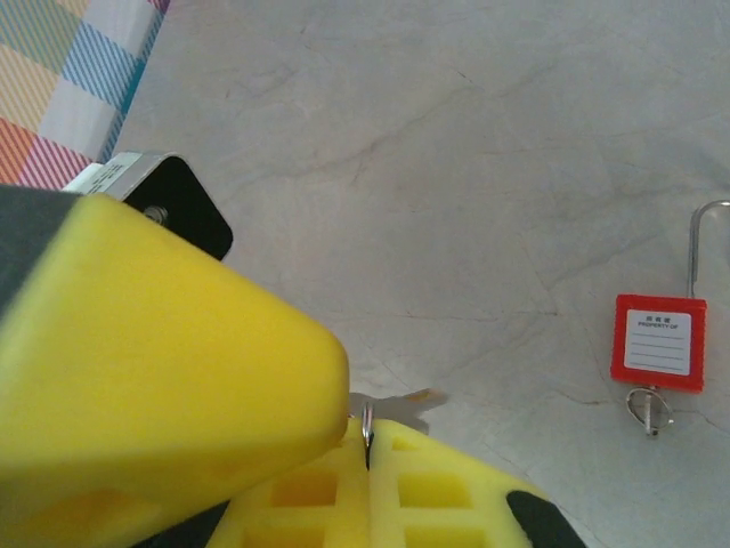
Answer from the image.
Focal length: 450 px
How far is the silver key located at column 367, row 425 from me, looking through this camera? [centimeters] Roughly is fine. Approximately 9cm.
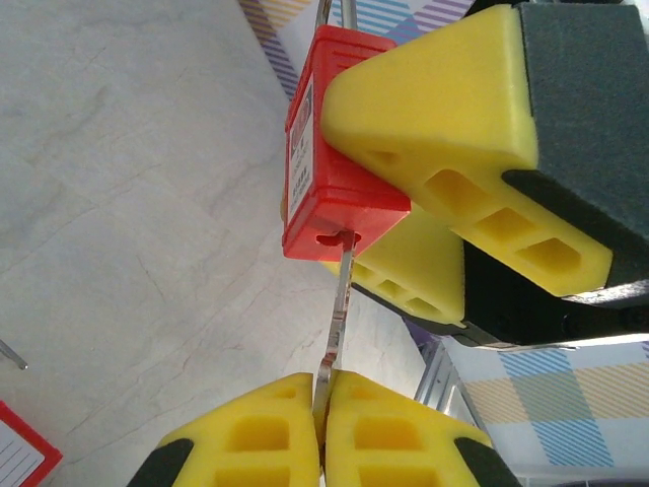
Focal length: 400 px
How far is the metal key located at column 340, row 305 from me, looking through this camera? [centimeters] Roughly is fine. Approximately 9cm.
